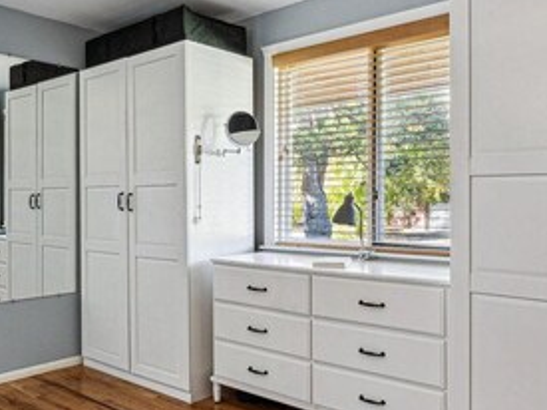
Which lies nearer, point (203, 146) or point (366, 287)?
point (366, 287)

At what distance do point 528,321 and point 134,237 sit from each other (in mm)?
2225

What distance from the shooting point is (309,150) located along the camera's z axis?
12.5 ft

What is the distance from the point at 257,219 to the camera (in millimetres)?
3926

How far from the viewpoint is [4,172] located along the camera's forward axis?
3.52 metres

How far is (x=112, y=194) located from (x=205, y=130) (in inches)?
30.2

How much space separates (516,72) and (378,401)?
148 cm

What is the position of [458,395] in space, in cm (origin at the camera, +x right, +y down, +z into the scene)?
(68, 72, 238)

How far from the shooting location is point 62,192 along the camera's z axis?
3.86 metres

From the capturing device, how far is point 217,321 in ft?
11.0

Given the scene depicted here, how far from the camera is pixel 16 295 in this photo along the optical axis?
11.8 ft

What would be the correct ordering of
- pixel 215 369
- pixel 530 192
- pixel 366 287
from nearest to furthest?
pixel 530 192
pixel 366 287
pixel 215 369

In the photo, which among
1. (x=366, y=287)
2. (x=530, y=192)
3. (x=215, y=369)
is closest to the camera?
(x=530, y=192)

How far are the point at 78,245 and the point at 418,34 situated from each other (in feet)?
8.02

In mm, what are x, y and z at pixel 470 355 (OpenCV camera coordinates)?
(714, 564, 2357)

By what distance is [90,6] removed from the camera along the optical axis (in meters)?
3.65

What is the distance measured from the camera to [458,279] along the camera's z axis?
2.39 meters

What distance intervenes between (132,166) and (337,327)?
1587mm

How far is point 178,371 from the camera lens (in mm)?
3390

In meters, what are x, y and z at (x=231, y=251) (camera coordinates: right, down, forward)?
(-0.27, 0.29, 3.69)

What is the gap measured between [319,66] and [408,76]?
575 mm

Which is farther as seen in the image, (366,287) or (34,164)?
(34,164)

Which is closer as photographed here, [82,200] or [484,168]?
[484,168]
